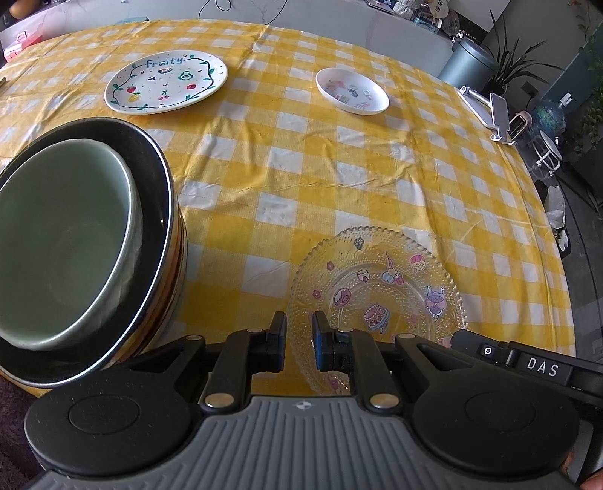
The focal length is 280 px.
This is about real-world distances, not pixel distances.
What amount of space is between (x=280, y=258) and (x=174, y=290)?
10.4 cm

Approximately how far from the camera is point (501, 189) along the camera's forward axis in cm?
33.1

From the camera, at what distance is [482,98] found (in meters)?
0.41

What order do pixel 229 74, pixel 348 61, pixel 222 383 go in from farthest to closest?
1. pixel 348 61
2. pixel 229 74
3. pixel 222 383

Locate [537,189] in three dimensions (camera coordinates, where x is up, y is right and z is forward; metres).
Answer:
(0.210, 0.786, 0.677)

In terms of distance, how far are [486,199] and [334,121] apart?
22.0 centimetres

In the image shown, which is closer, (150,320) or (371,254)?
(150,320)

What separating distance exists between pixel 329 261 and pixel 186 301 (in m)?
0.10

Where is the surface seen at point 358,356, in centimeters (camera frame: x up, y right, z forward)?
(-3.3, 1.8, 8.4)

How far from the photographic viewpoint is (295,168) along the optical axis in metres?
0.25

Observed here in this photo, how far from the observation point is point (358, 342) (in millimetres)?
95

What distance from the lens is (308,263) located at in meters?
0.19

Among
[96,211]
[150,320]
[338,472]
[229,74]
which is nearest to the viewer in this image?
[338,472]

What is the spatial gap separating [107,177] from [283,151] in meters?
0.17

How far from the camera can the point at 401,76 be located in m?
0.40

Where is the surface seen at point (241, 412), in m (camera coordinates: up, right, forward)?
(-0.036, -0.014, 0.056)

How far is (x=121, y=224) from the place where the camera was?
125mm

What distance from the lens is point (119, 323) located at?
0.273 feet

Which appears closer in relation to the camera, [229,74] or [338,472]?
[338,472]

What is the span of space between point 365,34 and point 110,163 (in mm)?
1569

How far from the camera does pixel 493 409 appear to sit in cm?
4.8

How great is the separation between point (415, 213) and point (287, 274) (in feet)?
0.47

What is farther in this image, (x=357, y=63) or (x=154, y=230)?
(x=357, y=63)
